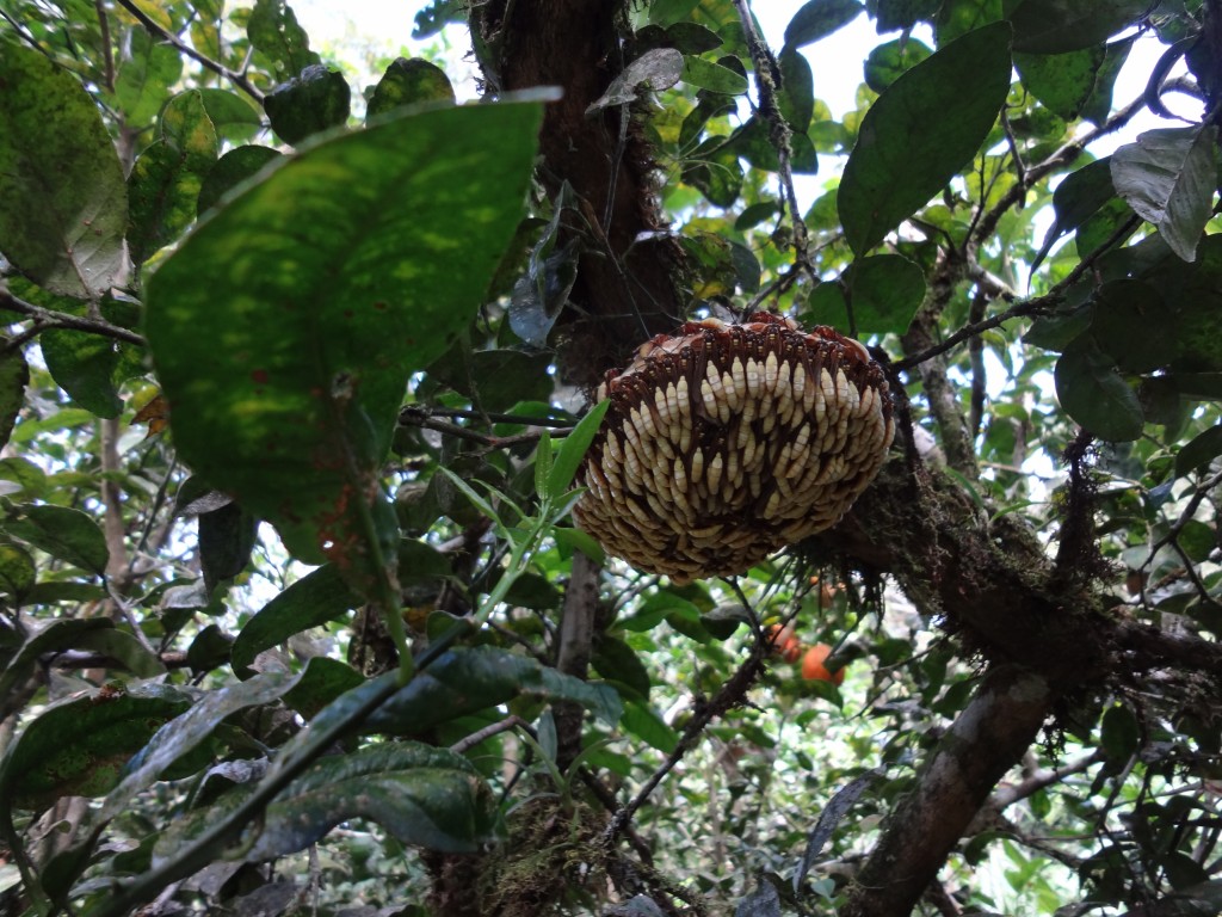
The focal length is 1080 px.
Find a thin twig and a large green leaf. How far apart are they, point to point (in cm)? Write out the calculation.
Thin twig: pixel (1025, 305), depth ≈ 38.9 cm
Large green leaf: pixel (333, 309), depth ≈ 22.4 cm
Offset in the image plane ≈ 20.9 cm
Depth offset = 38.9 - 22.4 = 16.5 cm
Total distance = √(offset in the image plane² + depth offset²) = √(20.9² + 16.5²) = 26.6 cm
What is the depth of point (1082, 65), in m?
0.448
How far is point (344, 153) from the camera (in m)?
0.197
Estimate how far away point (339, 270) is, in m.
0.218
